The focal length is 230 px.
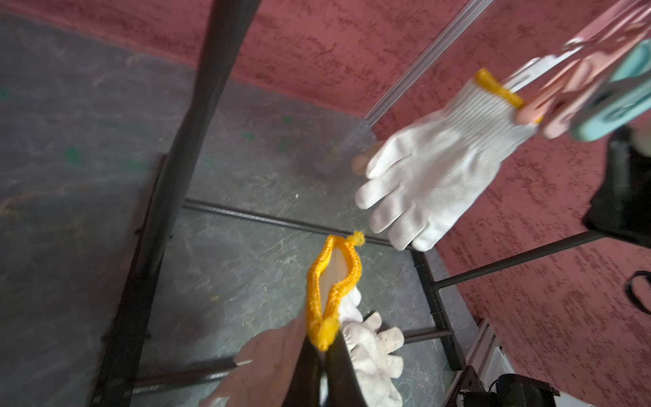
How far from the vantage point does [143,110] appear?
0.35m

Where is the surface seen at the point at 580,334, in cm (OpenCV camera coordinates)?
(61.6, 29.7, 54.5)

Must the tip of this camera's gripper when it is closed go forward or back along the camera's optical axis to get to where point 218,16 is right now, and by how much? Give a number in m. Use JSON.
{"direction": "back", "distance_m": 0.026}

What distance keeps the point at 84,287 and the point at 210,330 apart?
127mm

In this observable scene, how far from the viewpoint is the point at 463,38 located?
0.67 m

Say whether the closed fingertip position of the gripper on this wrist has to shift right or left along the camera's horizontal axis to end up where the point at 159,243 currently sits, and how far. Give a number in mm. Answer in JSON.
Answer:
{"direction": "left", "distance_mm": 123}

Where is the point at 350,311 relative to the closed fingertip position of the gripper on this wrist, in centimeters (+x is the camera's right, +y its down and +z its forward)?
(4.5, 11.8, 27.9)

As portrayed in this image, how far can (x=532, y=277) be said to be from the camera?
59.8 centimetres

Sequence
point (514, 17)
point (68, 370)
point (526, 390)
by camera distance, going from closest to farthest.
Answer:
point (68, 370) → point (526, 390) → point (514, 17)

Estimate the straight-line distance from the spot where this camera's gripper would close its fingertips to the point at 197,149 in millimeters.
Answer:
94

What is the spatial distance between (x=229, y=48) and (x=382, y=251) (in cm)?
51.9

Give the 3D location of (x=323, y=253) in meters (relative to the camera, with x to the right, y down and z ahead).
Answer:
(0.000, 0.025, 0.116)

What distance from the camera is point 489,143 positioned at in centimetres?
22.0

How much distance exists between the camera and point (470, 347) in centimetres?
56.7

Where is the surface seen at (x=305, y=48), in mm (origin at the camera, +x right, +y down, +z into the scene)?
(-42, -338, 539)

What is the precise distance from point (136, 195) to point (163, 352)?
0.579 ft

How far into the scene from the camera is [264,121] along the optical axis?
50.5 centimetres

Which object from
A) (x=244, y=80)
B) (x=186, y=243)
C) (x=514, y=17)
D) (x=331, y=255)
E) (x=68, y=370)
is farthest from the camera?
(x=514, y=17)

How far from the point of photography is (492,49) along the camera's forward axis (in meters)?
0.62

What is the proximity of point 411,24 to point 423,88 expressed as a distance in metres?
0.20

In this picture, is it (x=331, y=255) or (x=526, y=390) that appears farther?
(x=526, y=390)

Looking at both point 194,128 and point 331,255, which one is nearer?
point 194,128

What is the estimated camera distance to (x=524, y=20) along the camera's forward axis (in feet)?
1.89

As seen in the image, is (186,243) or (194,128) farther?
(186,243)

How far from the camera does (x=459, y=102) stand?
21.5 cm

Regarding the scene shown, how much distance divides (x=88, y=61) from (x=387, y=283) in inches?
24.47

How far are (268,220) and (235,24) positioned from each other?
32.7 cm
